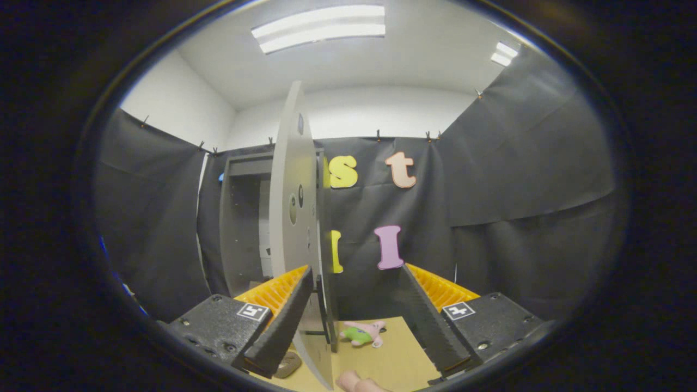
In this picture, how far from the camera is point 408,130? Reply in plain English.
It's roughly 132.9 cm from the lens.

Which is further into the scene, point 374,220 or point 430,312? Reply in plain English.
It's point 374,220.

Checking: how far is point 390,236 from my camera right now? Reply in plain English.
Point 390,236 sits about 102.5 cm away.

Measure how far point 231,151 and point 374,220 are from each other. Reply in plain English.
About 126.1 cm apart.

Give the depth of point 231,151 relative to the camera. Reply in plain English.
It's 114.0 cm away.

